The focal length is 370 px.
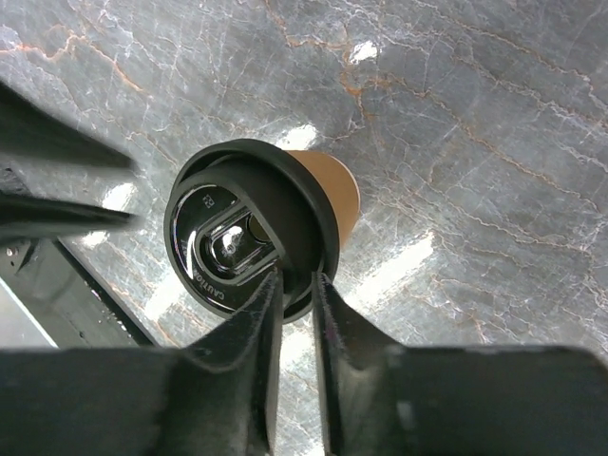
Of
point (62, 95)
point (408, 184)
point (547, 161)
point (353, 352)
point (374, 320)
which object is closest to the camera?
point (353, 352)

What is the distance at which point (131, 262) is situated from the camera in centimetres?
34.5

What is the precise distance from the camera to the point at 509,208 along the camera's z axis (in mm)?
207

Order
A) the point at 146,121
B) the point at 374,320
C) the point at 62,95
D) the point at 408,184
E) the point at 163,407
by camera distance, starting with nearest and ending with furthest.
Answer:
the point at 163,407 < the point at 408,184 < the point at 374,320 < the point at 146,121 < the point at 62,95

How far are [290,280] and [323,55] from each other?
14.7cm

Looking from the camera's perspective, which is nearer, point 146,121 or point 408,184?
point 408,184

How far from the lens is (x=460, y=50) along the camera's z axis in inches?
7.65

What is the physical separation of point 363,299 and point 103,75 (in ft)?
0.878

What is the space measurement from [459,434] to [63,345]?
1.671 ft

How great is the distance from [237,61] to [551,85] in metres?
0.183

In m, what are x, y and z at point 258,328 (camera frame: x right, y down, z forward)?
(-0.010, 0.024, 0.088)

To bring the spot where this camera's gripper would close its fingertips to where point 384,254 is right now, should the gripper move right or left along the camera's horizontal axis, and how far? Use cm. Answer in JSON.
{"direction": "right", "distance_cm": 5.6}

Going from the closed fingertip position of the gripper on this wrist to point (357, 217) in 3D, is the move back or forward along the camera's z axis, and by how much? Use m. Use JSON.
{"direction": "forward", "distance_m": 0.094}

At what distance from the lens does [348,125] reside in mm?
229

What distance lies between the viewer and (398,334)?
0.843 feet

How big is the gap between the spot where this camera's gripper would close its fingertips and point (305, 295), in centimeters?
1.3

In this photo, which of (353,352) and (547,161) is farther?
(547,161)

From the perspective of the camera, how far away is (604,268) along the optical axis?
19.7cm

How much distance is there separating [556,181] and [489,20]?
0.295 feet

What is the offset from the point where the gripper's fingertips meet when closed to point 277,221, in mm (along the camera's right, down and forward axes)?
(-7, -23, -8)

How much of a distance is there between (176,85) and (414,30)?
16.8cm

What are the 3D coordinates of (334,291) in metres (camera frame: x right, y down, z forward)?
(0.010, 0.020, 0.120)

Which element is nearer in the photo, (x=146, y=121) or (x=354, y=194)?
(x=354, y=194)

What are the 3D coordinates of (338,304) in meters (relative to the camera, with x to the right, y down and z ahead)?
(0.010, 0.022, 0.106)

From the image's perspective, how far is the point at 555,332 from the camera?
0.216 metres

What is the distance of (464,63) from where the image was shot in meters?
0.195

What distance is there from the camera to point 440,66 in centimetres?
20.0
